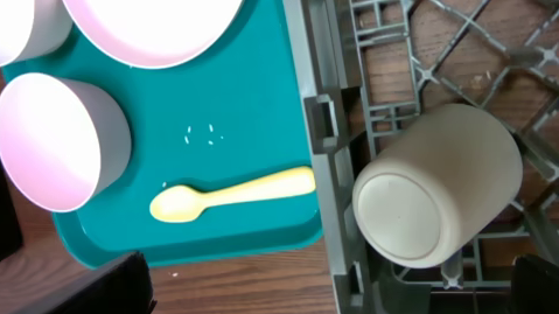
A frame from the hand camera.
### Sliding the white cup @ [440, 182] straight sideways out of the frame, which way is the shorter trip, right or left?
Right

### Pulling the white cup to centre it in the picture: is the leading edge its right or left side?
Left

